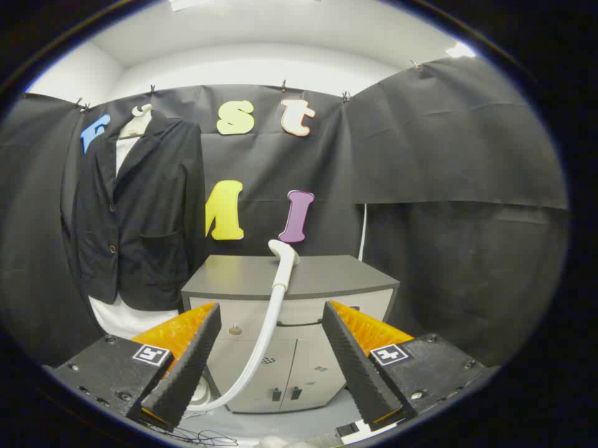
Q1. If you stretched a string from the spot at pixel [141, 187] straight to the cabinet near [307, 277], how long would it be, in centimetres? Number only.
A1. 51.8

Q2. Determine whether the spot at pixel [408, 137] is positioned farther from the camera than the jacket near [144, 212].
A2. yes

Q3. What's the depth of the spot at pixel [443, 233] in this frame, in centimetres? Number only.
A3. 57.5

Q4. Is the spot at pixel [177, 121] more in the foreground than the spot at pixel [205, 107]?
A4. yes

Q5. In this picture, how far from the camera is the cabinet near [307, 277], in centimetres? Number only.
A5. 50.9

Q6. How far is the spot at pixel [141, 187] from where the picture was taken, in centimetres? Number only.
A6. 38.9

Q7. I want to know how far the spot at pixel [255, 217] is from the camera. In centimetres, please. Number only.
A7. 94.5

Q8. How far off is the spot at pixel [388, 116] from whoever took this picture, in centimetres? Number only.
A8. 69.9

